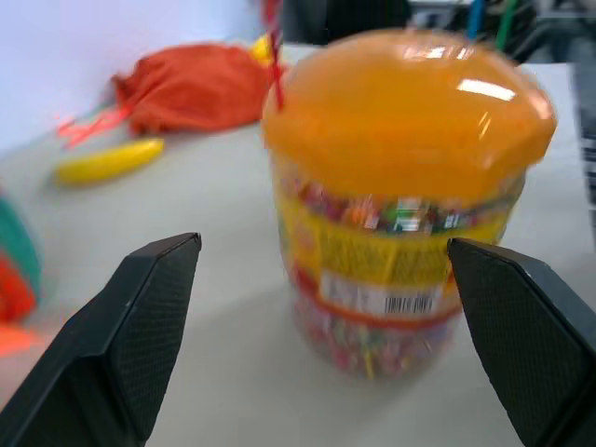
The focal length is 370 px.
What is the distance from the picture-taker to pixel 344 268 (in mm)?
179

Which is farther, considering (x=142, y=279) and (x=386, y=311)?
(x=386, y=311)

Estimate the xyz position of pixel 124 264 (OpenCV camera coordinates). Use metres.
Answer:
(-0.034, 0.008, 0.073)

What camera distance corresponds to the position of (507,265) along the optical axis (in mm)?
74

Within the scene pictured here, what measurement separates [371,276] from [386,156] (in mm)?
65

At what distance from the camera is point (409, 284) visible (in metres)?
0.173

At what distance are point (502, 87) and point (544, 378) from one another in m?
0.120

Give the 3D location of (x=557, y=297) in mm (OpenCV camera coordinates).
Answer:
(46, 13, 64)

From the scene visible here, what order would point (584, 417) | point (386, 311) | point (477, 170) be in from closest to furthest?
point (584, 417), point (477, 170), point (386, 311)

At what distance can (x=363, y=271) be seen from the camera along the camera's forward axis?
0.571 feet

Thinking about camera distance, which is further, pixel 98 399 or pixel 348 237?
pixel 348 237

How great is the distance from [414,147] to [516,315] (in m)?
0.073

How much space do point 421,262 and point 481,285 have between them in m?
0.079

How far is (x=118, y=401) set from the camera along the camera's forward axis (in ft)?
0.197

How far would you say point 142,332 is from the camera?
66mm

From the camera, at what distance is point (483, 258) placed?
8.4 cm

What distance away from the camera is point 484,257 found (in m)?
0.084

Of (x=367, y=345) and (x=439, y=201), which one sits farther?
(x=367, y=345)

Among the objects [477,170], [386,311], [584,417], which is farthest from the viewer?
[386,311]

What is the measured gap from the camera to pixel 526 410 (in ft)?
0.220

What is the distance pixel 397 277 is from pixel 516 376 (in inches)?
3.96

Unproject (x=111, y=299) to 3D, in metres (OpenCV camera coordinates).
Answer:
(-0.032, 0.013, 0.064)
